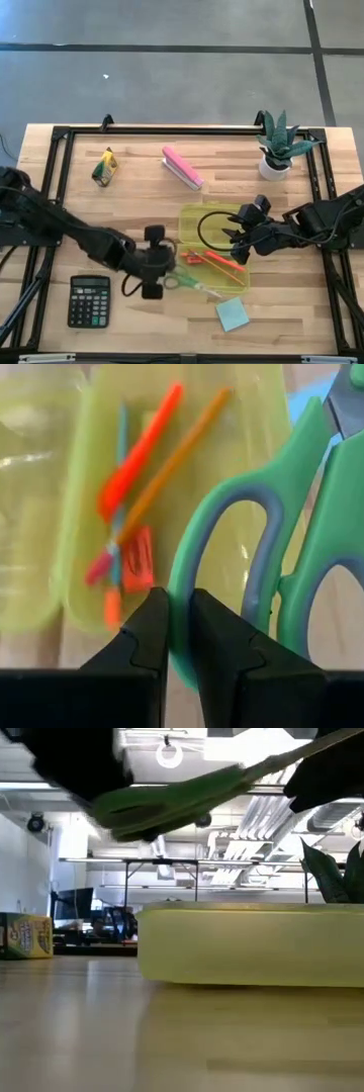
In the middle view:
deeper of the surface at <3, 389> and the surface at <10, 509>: The surface at <3, 389>.
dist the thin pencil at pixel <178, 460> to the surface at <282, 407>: 0.098 m.
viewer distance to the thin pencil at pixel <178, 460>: 0.247 m.
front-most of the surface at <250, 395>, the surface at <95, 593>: The surface at <95, 593>.
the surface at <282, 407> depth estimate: 0.270 m.
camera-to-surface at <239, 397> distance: 0.275 m.
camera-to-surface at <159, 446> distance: 0.261 m.
